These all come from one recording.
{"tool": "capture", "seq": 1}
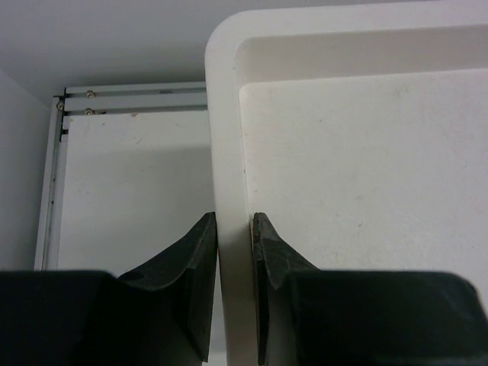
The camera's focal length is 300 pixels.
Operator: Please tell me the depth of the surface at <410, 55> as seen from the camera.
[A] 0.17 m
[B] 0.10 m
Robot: [A]
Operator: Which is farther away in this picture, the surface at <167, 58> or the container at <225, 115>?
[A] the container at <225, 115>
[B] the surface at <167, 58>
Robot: [B]
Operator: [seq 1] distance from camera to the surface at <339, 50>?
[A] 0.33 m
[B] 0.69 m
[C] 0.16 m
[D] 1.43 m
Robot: [C]
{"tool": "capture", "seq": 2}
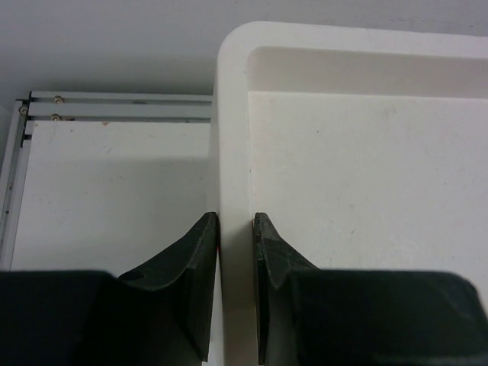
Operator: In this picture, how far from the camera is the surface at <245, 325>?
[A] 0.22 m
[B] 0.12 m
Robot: [B]
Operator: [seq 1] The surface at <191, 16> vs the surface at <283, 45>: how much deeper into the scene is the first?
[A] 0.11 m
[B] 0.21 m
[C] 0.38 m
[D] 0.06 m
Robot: [B]
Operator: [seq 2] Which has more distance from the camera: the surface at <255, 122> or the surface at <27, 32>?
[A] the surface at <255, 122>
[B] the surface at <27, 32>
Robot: [B]
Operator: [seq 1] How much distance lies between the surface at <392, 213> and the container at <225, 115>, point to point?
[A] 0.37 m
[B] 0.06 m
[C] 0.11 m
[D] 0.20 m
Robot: [C]
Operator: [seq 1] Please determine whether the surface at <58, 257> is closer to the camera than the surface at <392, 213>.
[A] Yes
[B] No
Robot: [B]
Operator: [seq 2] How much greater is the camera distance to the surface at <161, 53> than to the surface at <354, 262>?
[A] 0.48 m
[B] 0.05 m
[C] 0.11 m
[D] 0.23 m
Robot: [D]
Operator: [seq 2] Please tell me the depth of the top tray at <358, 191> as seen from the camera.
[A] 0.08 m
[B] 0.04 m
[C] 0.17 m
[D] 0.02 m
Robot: [C]
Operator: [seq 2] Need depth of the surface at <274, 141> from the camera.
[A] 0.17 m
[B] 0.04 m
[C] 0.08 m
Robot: [A]
